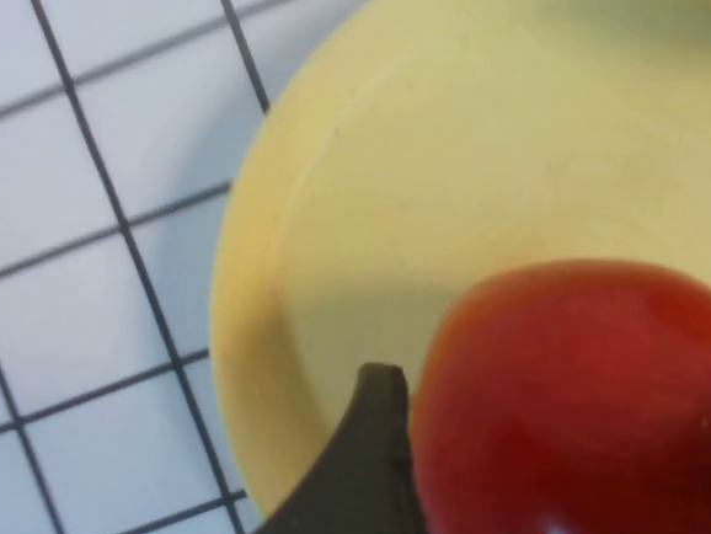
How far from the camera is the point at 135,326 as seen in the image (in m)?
0.215

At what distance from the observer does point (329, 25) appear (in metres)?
0.208

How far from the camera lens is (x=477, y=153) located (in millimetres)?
203

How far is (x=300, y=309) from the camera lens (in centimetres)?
20.6

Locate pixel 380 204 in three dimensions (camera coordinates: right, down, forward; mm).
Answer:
(7, -17, 205)

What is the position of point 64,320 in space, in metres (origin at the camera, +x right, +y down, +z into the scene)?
(-0.084, 0.016, 0.216)

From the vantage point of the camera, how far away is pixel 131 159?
213 mm

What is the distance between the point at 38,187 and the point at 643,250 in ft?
0.559

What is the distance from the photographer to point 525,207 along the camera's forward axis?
203 millimetres

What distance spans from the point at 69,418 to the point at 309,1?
0.452 ft

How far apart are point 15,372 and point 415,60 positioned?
144 millimetres

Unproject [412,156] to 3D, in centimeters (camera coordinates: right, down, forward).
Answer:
(1.6, -3.0, 20.4)

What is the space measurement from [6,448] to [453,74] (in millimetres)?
166

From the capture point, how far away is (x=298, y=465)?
20.2cm

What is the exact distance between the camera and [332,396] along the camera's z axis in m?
0.207

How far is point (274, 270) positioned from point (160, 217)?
0.039 m

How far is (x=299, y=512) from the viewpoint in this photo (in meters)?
0.076

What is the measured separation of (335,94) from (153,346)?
3.49 inches
